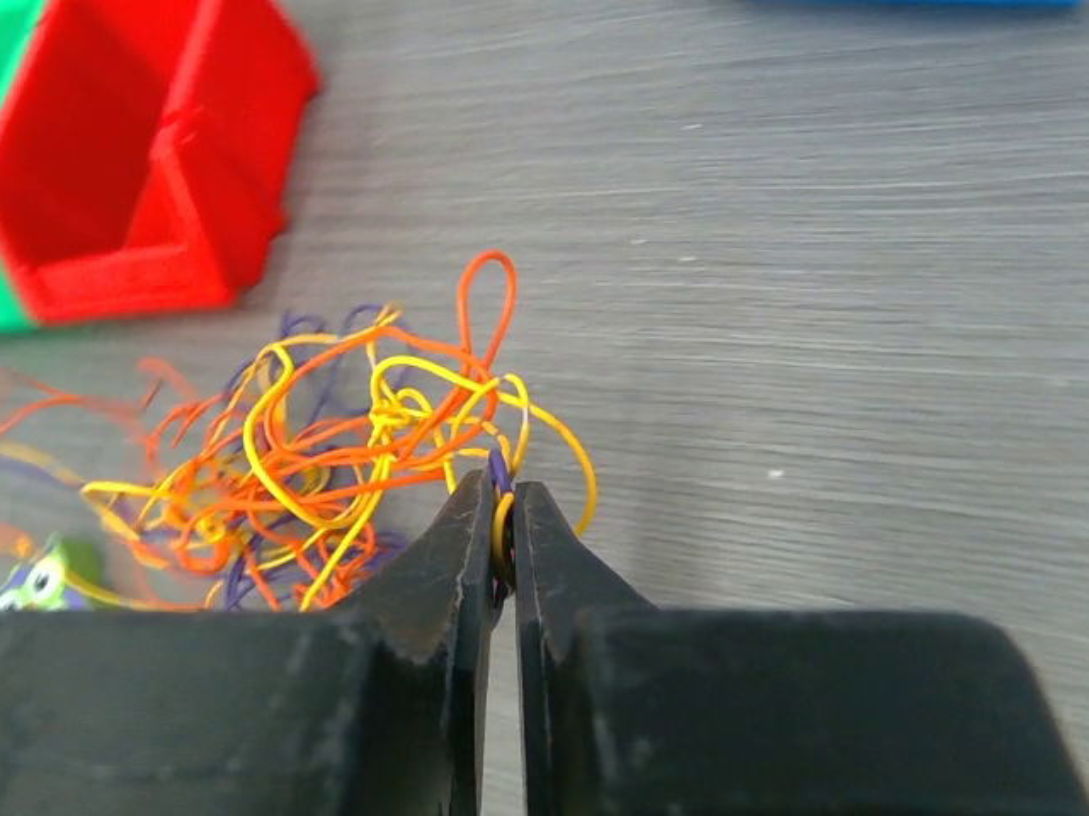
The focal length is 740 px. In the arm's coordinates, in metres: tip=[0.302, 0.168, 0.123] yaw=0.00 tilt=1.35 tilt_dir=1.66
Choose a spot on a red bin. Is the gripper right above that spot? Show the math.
Red bin: pixel (125, 179)
Where the gripper would land: (627, 599)
Gap right in the picture: about -0.258 m
Gap up in the picture: about 0.238 m
Picture right, in the arm's axes = (cos(yaw), sin(yaw)) = (cos(0.00), sin(0.00)) = (1.000, 0.000)
Picture up, in the arm's axes = (-sin(yaw), cos(yaw)) = (0.000, 1.000)
Move = gap right * picture right + gap up * picture up = -0.258 * (1.000, 0.000) + 0.238 * (0.000, 1.000) = (-0.258, 0.238) m
Target = tip + move = (0.302, 0.168) + (-0.258, 0.238) = (0.044, 0.406) m
Length of the move = sqrt((-0.258)^2 + 0.238^2) = 0.351 m
Lined up (within 0.02 m)? 0.351 >= 0.02, so no
